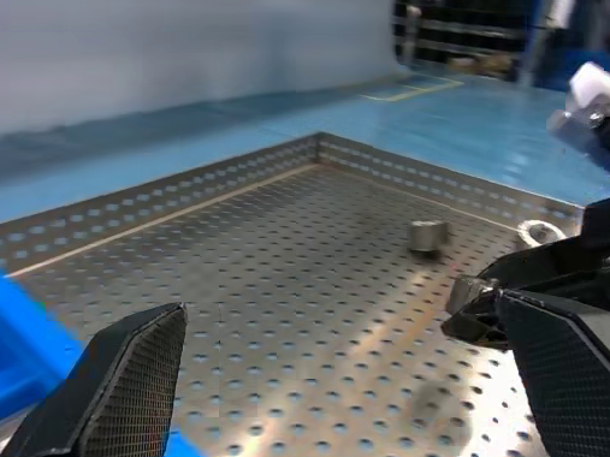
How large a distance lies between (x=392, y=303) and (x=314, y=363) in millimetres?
92

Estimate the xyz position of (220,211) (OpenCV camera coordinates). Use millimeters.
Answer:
(-83, -17, 468)

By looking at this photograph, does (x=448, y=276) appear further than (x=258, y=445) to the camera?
Yes

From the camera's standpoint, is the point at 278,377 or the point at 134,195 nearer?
the point at 278,377

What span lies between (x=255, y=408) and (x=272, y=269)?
0.141 meters

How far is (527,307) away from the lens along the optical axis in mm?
95

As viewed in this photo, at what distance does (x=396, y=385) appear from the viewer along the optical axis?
280mm

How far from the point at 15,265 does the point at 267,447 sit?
247 millimetres

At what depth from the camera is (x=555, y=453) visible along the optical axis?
82mm

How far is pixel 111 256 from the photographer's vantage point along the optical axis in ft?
1.233

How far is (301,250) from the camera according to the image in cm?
41.2

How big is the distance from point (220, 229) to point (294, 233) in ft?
0.221

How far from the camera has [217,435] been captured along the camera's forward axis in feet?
0.776

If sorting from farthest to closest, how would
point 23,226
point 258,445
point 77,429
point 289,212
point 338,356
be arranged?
point 289,212
point 23,226
point 338,356
point 258,445
point 77,429

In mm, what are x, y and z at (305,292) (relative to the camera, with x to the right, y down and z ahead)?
(0, 49, 357)

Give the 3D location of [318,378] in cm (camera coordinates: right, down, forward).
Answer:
(0.8, 8.9, 27.8)

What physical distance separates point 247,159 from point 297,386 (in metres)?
0.326

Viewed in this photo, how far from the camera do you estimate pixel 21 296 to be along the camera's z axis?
253mm

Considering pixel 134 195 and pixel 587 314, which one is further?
pixel 134 195

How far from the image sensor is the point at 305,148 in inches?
24.35

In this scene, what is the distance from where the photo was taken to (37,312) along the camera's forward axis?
0.242m

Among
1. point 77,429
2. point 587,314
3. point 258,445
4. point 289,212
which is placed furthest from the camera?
point 289,212

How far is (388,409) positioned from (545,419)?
19.0 cm
